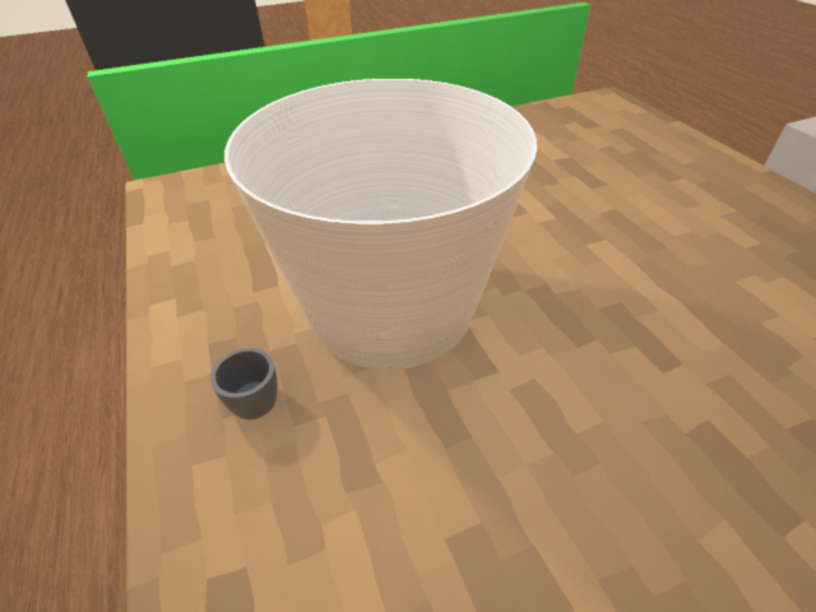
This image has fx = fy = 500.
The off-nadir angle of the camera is 46 deg.
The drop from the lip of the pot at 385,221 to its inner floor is 183mm.
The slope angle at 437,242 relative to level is 80 deg.
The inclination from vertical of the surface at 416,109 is 10 deg.
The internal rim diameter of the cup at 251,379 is 43mm.
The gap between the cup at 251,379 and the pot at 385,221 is 47mm.
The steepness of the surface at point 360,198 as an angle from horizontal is 79 deg.
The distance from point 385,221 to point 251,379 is 225mm.
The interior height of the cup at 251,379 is 36mm.
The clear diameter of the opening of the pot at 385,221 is 234mm.
